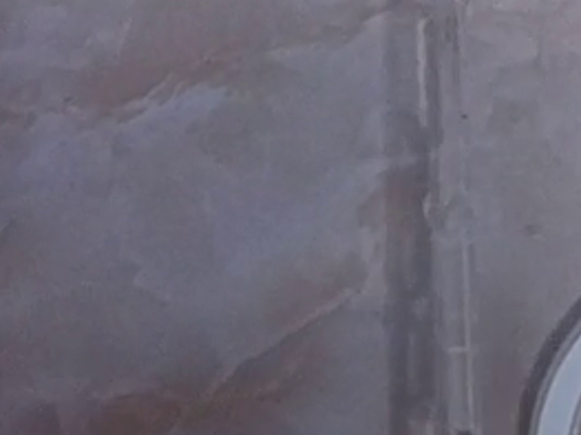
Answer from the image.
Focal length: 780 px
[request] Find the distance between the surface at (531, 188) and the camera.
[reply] About 106 millimetres.
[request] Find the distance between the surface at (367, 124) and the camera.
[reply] About 112 millimetres.
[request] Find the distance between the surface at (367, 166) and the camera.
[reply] About 111 millimetres.
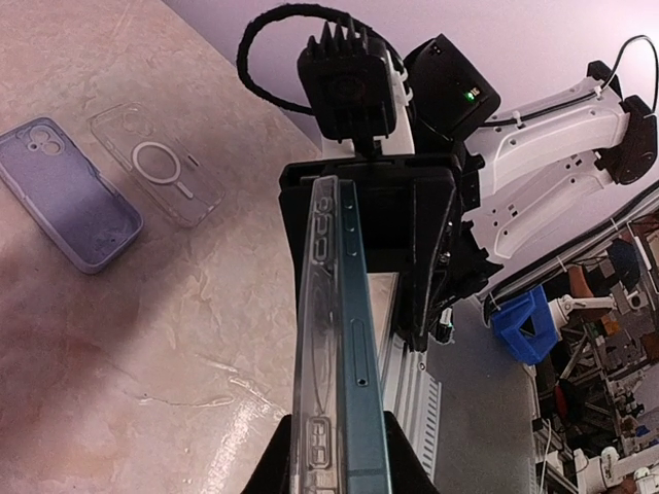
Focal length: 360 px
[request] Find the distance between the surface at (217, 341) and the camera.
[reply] About 285 millimetres.
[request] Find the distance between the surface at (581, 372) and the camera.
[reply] About 2942 millimetres.
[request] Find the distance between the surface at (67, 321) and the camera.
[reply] About 200 millimetres.
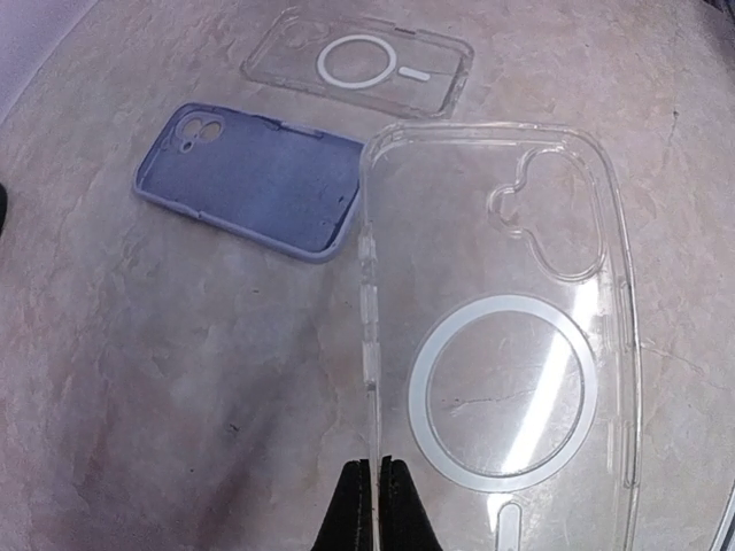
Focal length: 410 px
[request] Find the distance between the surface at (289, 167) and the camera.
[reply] About 230 millimetres.
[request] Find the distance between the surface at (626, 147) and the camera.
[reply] About 222 millimetres.
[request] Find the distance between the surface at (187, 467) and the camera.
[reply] About 188 millimetres.
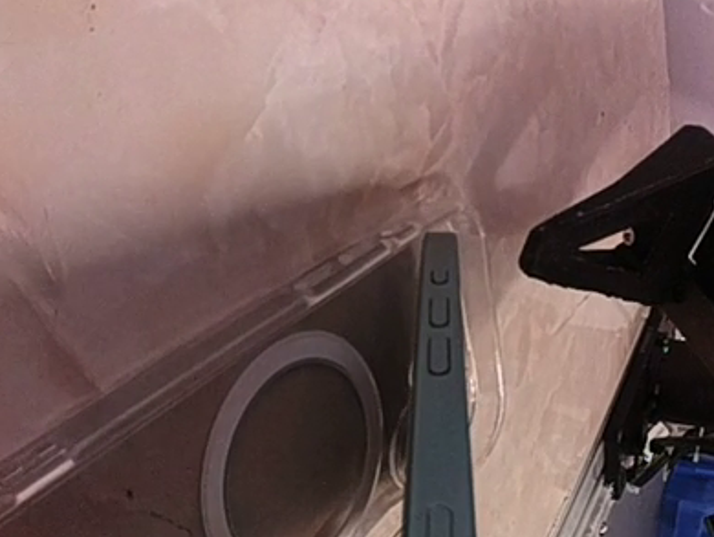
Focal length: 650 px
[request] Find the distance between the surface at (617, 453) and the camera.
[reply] About 370 millimetres.
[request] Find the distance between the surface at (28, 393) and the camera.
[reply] About 82 millimetres.
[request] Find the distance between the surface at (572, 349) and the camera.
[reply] About 289 millimetres.
